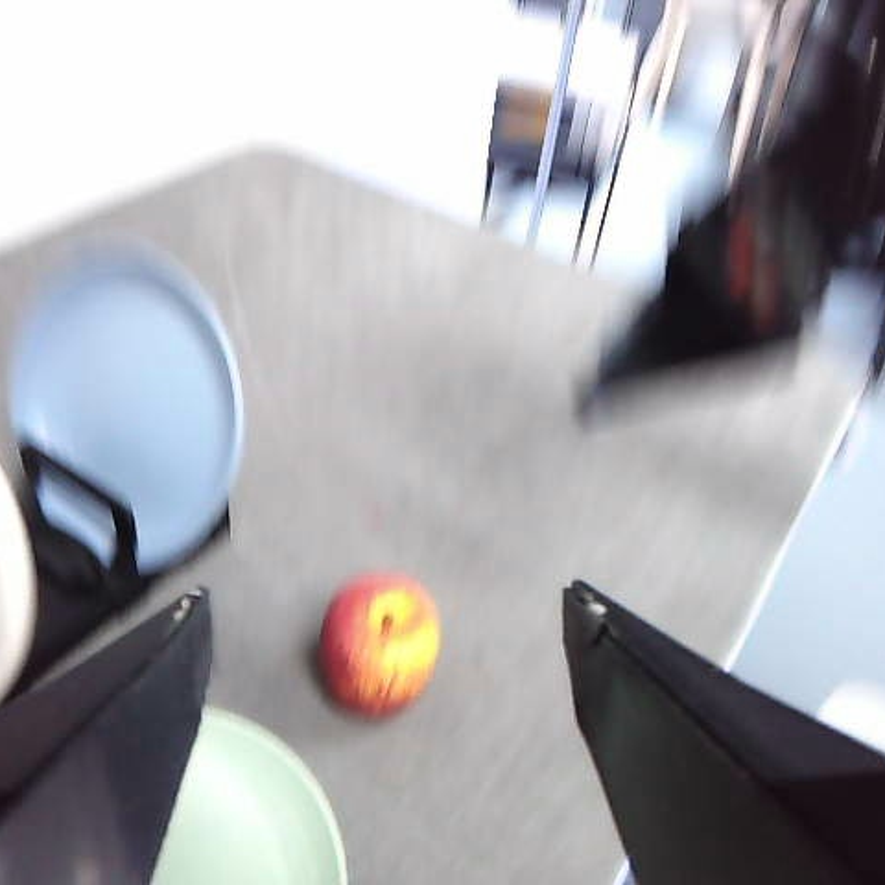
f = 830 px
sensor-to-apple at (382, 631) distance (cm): 49
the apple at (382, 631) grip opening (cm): 7
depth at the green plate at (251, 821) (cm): 45
